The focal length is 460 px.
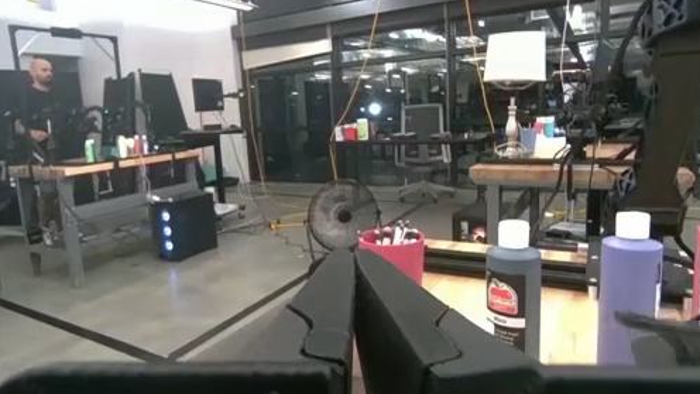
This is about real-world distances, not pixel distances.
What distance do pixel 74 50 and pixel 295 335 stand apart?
16.110ft

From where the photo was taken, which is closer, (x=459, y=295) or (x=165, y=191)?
(x=459, y=295)

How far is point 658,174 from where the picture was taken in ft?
1.900

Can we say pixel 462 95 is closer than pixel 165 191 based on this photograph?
No

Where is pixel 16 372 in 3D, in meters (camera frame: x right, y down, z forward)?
(-1.570, 0.824, 2.044)

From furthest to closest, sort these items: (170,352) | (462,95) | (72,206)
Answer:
(462,95)
(72,206)
(170,352)

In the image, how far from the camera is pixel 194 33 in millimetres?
5090

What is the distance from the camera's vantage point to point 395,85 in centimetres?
486.9

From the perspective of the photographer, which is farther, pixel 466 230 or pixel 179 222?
pixel 179 222

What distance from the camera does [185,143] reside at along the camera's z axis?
3.526 m

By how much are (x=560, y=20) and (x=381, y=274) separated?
4740 mm

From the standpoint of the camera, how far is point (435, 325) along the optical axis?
0.070 metres

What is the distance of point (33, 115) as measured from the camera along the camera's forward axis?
10.959 ft

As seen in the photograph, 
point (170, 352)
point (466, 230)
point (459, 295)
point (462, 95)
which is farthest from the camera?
point (462, 95)

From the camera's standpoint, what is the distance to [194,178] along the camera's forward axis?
3615 millimetres

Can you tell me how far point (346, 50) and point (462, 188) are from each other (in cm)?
197.5

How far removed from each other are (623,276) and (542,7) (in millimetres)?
4394

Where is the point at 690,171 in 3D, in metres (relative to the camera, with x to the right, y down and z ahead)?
(1.214, -0.093, 1.708)

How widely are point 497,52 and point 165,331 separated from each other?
213.3 centimetres

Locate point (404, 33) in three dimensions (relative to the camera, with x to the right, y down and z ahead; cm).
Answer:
(55.7, -170.9, 476.4)

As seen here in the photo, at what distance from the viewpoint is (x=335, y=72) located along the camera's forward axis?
200.82 inches

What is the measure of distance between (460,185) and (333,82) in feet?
6.006

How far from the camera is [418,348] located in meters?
0.064
